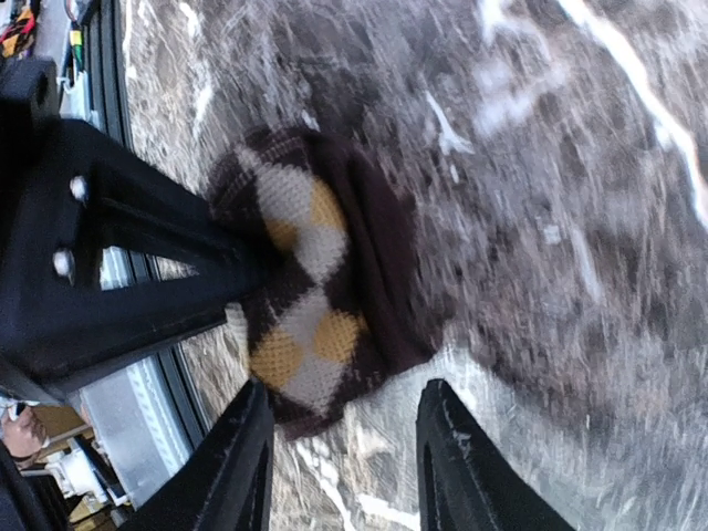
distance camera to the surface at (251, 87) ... 128 mm
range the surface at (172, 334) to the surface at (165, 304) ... 11 mm
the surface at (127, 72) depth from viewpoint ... 192 mm
